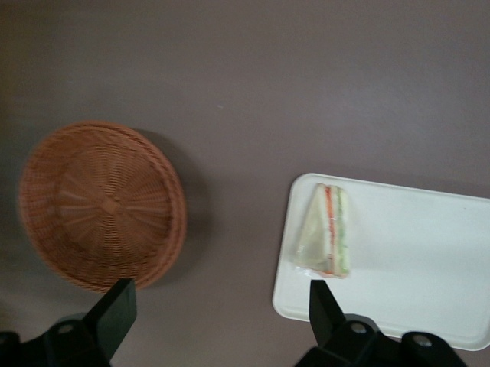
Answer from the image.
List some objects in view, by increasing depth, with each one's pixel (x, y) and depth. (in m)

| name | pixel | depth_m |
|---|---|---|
| white tray | [420, 258] | 0.498 |
| wrapped sandwich | [321, 248] | 0.510 |
| brown wicker basket | [100, 204] | 0.528 |

